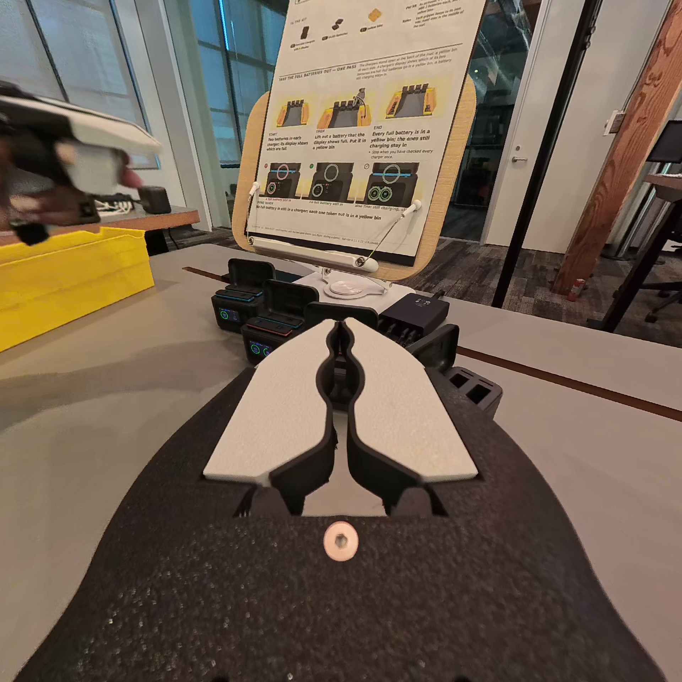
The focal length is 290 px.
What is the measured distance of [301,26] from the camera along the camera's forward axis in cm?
40.0

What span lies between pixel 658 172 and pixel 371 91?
403.4 cm

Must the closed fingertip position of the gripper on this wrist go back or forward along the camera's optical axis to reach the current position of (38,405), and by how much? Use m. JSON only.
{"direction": "forward", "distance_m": 0.149}

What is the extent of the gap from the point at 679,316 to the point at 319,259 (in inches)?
110.48

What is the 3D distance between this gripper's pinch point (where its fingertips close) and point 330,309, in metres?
0.147

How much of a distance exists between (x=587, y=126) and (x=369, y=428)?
13.065ft

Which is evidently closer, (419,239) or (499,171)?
(419,239)

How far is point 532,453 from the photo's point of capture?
246 mm

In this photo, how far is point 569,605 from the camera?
4.3cm

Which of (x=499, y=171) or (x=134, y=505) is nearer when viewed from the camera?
(x=134, y=505)

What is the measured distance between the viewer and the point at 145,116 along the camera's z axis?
3.386 meters

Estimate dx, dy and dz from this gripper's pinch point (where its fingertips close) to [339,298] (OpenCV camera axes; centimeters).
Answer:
(-0.2, -6.6, 36.2)

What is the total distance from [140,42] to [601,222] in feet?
15.727

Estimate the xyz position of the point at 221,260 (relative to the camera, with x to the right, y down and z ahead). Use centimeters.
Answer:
(-29.6, -20.0, 71.1)

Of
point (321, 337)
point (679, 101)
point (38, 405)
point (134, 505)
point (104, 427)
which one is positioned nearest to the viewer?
point (134, 505)

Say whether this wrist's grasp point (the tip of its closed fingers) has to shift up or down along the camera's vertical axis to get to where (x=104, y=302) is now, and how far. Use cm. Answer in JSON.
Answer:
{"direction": "up", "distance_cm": 5.6}

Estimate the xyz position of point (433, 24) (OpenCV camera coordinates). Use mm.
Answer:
(103, -350, 316)

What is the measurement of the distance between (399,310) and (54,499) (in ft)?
1.298

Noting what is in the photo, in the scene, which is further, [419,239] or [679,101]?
[679,101]

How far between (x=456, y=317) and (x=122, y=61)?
187.62 inches

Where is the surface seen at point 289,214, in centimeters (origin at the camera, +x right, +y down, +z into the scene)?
(-7.5, -18.5, 41.7)

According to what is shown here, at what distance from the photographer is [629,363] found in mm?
355

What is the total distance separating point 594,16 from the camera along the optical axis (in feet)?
2.996

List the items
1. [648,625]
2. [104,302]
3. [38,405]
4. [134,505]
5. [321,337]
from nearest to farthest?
[134,505] → [321,337] → [648,625] → [38,405] → [104,302]

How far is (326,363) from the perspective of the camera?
9.8 centimetres

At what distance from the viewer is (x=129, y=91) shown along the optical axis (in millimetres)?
3243

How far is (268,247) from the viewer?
416mm
